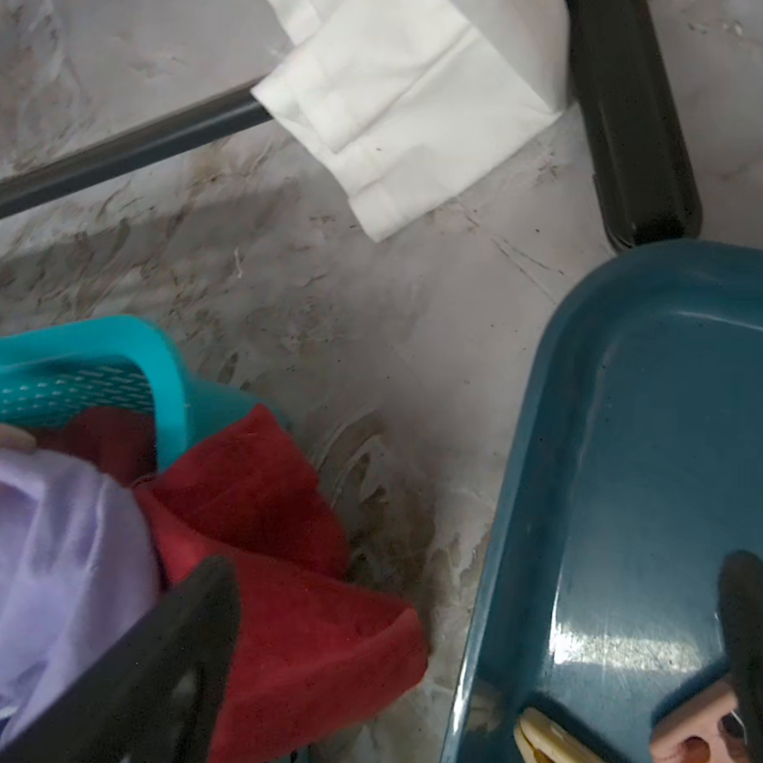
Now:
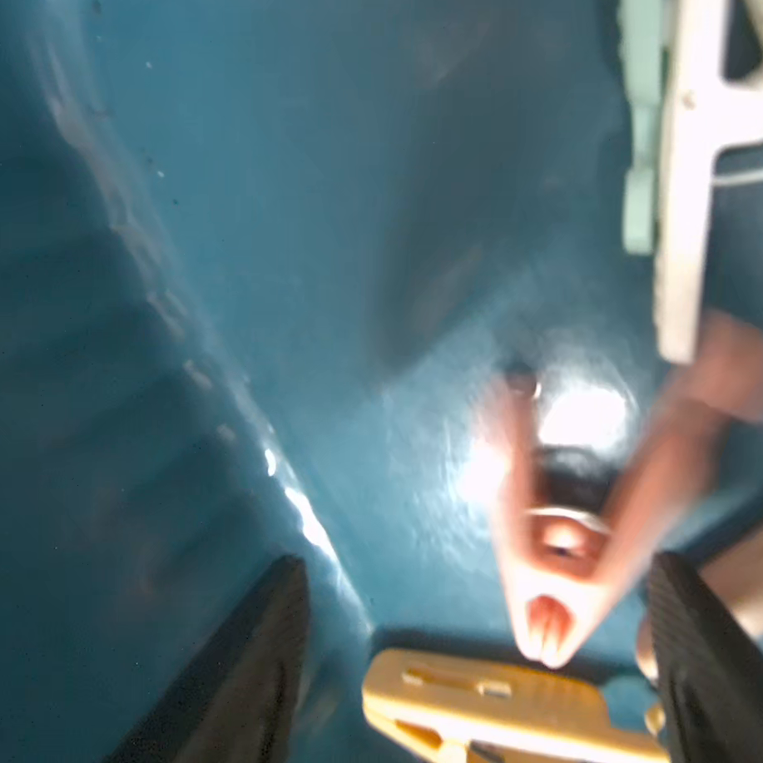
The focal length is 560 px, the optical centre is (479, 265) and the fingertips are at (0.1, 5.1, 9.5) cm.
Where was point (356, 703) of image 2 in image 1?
[510, 727]
